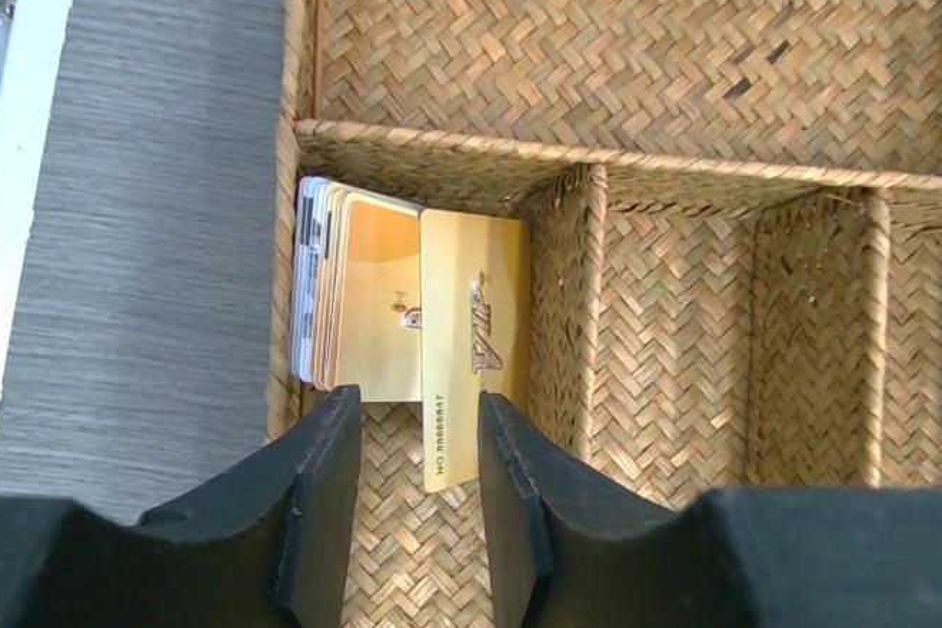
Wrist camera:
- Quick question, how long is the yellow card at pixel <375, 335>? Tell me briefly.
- About 5.5 cm, I think.
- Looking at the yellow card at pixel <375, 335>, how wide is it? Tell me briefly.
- Probably around 2.3 cm.
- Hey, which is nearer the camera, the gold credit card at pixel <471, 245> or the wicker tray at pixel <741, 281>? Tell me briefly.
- The gold credit card.
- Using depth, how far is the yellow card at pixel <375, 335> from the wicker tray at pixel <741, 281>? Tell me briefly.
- They're about 14.6 cm apart.
